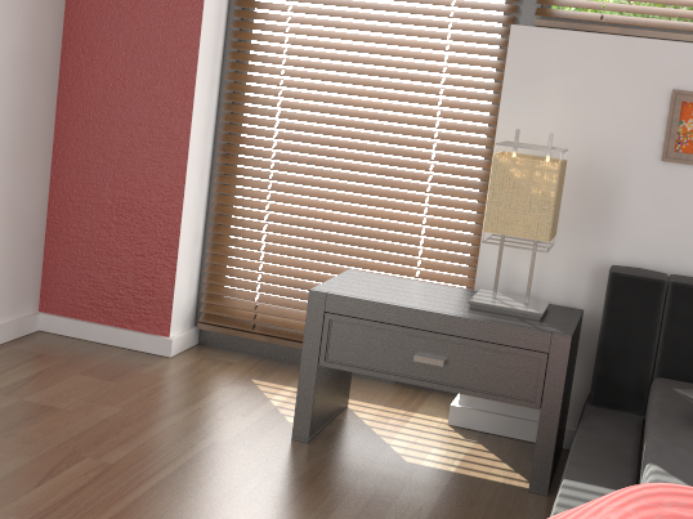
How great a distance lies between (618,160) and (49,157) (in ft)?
6.15

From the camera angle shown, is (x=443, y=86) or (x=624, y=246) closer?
(x=624, y=246)

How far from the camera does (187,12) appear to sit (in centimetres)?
365

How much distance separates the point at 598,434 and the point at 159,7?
75.8 inches

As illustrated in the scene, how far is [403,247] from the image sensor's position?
12.3 feet

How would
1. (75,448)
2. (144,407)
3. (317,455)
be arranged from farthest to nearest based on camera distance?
(144,407), (317,455), (75,448)

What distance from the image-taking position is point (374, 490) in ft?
9.40

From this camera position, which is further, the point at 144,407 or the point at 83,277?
the point at 83,277

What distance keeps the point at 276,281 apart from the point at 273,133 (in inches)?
19.7

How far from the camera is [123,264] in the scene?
383cm

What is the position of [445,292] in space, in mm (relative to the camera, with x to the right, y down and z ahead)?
(280, 95, 3274)

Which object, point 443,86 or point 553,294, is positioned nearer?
point 553,294

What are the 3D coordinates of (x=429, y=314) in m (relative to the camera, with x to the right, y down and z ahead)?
(0.22, 0.14, 3.00)

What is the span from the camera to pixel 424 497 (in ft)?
9.38

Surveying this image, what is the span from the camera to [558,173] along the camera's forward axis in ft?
9.85

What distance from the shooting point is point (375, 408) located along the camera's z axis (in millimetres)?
3535

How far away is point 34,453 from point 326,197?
138cm

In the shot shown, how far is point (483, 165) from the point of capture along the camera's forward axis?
3.63 metres

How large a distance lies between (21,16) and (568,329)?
6.32 feet

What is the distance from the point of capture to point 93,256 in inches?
152

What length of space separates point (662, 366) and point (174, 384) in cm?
144

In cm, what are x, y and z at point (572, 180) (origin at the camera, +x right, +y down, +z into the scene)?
(65, -23, 329)

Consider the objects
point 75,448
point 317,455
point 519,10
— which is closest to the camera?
point 75,448
